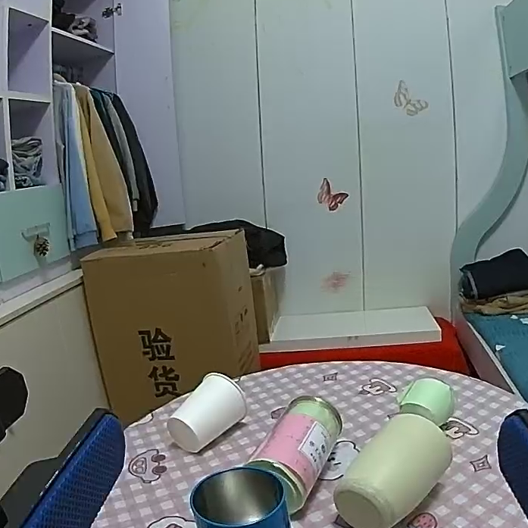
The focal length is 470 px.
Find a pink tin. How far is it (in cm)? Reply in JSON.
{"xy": [300, 449], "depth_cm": 41.8}
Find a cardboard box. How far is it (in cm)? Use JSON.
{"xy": [176, 312], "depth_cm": 125.1}
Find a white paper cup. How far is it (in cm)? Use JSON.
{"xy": [205, 420], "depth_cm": 51.8}
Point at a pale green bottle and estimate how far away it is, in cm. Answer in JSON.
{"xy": [396, 460], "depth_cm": 37.5}
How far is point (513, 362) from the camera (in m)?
1.256
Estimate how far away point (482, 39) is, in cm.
164.8
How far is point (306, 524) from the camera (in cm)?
39.3
